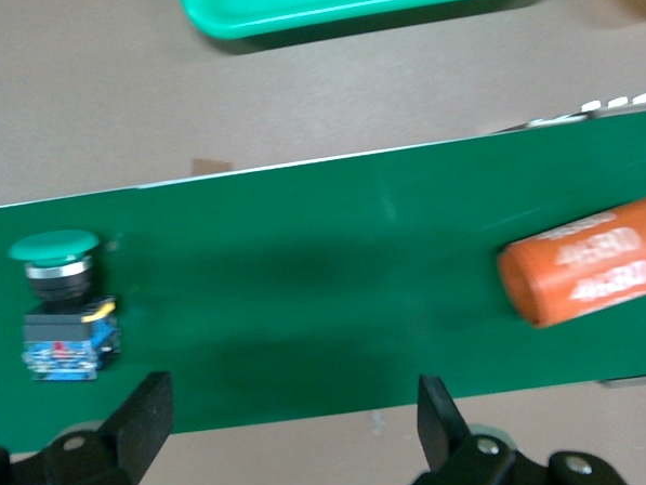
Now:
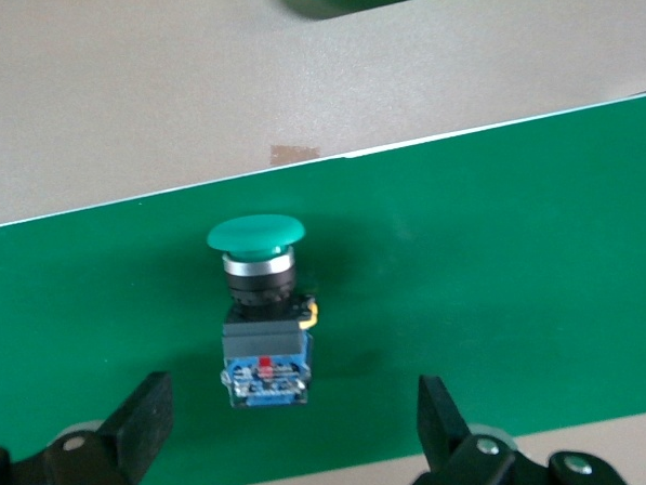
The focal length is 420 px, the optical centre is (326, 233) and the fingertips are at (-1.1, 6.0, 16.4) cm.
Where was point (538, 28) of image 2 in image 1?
[421, 71]
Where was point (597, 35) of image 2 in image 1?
[471, 80]
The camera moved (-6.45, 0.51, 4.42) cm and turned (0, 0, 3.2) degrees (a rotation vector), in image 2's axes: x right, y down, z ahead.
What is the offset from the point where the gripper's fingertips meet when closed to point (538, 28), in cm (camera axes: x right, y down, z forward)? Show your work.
In image 1: (421, 71)
Lens distortion: small
Corrected for the turn = (421, 71) rotated by (0, 0, -3.2) degrees = (412, 66)
Disparity in x = 412 - 538 = -126 px
Pixels from centre = 412 - 326 = 86 px
Depth = (focal length × move right - pixels from centre × move ahead) / disparity = (420 × (-6.45) - 86 × 4.42) / (-126) = (-2709 - 380.12) / (-126) = -3089.12 / (-126) = 24.5 cm
Right of the camera ≈ 12.5 cm
Down from the camera ≈ -12.1 cm
Offset = (right, down, depth) - fingertips = (12.5, -12.1, 24.5) - (-1.1, 6.0, 16.4) = (13.6, -18.1, 8.1) cm
Is that point where the fingertips would close? no
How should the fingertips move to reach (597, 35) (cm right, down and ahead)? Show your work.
In image 1: (471, 80)
Lens distortion: small
Corrected for the turn = (471, 80) rotated by (0, 0, -3.2) degrees = (462, 72)
Disparity in x = 462 - 597 = -135 px
Pixels from centre = 462 - 326 = 136 px
Depth = (focal length × move right - pixels from centre × move ahead) / disparity = (420 × (-6.45) - 136 × 4.42) / (-135) = (-2709 - 601.12) / (-135) = -3310.12 / (-135) = 24.5 cm
Right of the camera ≈ 16.0 cm
Down from the camera ≈ -11.7 cm
Offset = (right, down, depth) - fingertips = (16.0, -11.7, 24.5) - (-1.1, 6.0, 16.4) = (17.1, -17.7, 8.1) cm
Is that point where the fingertips would close? no
